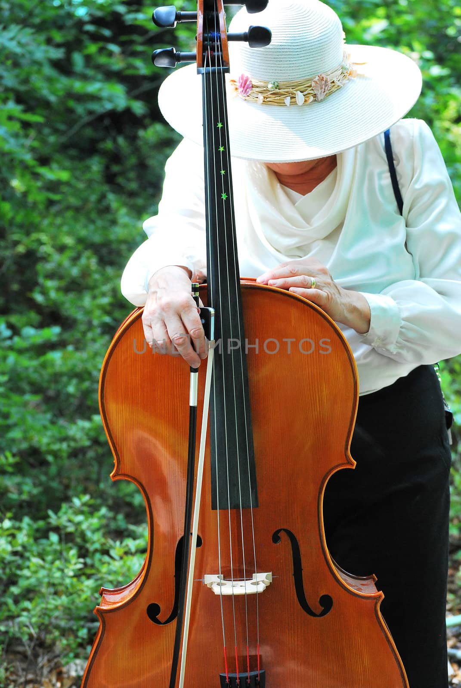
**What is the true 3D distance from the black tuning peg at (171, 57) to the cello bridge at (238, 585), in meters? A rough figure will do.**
0.73 meters

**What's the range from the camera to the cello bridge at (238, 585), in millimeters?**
Roughly 1436 millimeters from the viewpoint.

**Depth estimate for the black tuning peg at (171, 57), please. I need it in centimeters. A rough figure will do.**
About 150 centimeters from the camera.

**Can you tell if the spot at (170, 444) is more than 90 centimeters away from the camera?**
Yes.

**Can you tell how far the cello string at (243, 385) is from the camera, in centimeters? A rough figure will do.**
That's 148 centimeters.

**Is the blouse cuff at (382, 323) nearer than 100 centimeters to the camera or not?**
No.

